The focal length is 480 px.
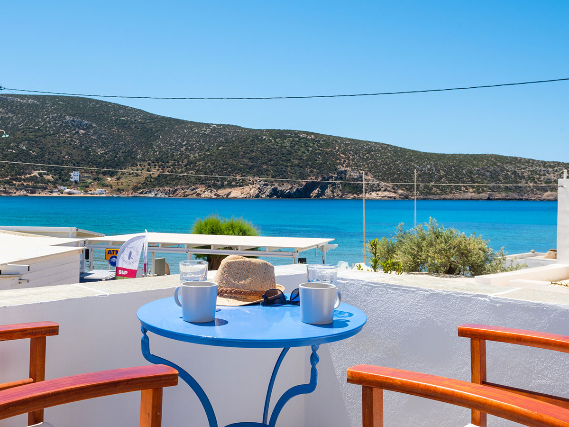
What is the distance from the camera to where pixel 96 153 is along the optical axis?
137 ft

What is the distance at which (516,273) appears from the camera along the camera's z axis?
6894mm

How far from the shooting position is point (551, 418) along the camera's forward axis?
2.85 ft

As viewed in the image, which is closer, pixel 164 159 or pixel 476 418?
pixel 476 418

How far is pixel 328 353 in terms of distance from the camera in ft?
7.46

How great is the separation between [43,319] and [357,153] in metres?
48.7

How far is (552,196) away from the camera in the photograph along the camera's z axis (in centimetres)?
6459

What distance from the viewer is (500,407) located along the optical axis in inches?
36.1

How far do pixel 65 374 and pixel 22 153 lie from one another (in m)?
41.9

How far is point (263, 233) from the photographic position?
40271 millimetres

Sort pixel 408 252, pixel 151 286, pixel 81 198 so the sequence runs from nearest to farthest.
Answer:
1. pixel 151 286
2. pixel 408 252
3. pixel 81 198

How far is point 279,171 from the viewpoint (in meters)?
45.8

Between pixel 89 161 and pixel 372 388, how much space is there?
143ft

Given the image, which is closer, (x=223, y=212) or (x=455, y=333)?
(x=455, y=333)

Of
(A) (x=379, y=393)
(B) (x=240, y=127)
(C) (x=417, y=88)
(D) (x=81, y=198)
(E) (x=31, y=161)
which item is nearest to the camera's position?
(A) (x=379, y=393)

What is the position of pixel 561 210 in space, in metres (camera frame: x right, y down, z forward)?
(5.54, -0.06, 10.12)

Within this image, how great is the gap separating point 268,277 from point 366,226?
150 ft

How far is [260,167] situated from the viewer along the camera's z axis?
4568 centimetres

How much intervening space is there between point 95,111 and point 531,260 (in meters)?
42.0

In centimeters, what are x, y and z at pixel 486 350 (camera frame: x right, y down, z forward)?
(72, 49, 179)

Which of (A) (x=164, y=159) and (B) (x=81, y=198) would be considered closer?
(A) (x=164, y=159)

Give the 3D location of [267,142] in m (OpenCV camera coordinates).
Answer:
(-1.77, -7.08, 47.61)

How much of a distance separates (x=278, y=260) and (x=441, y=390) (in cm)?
1908
